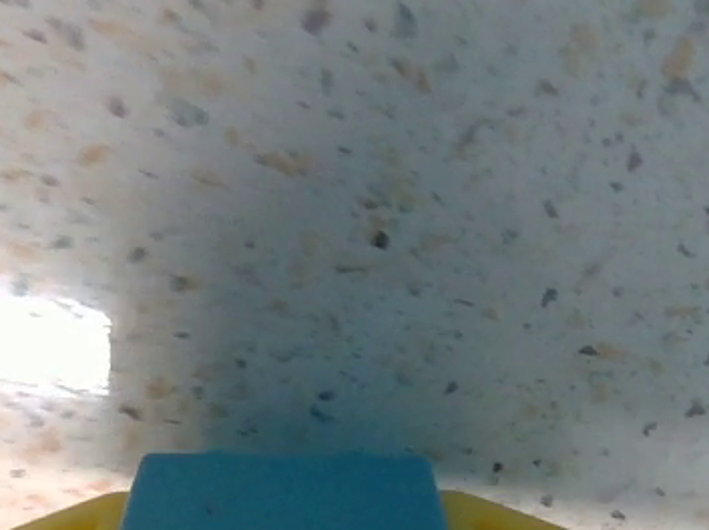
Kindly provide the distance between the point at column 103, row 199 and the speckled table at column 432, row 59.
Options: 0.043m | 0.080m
0.043m

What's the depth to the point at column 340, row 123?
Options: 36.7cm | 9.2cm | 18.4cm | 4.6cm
9.2cm

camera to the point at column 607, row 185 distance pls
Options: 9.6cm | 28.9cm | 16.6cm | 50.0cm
9.6cm

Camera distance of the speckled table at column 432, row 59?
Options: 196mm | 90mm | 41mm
90mm

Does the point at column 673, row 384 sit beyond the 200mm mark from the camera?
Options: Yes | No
No

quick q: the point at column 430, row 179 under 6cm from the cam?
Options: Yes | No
No

